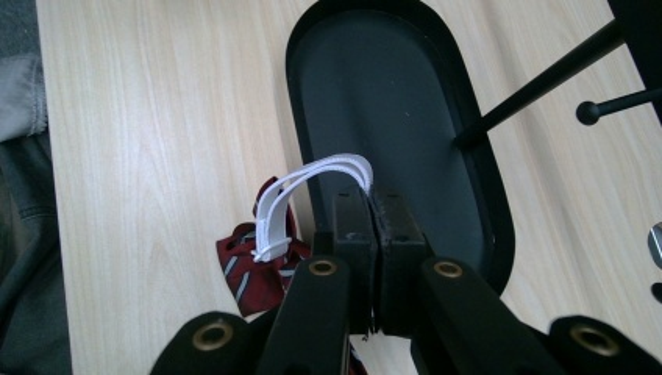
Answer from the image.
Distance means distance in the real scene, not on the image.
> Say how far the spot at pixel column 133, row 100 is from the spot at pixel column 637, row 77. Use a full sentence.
In the real scene, the spot at pixel column 133, row 100 and the spot at pixel column 637, row 77 are separated by 496 mm, point to point.
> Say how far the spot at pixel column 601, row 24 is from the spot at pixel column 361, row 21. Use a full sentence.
In the real scene, the spot at pixel column 601, row 24 and the spot at pixel column 361, row 21 are separated by 263 mm, point to point.
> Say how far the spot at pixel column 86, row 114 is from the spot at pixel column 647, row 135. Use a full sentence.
In the real scene, the spot at pixel column 86, row 114 and the spot at pixel column 647, row 135 are separated by 526 mm, point to point.
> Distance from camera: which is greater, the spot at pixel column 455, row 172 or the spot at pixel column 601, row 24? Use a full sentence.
Given the spot at pixel column 455, row 172 and the spot at pixel column 601, row 24, the farther one from the lens is the spot at pixel column 601, row 24.
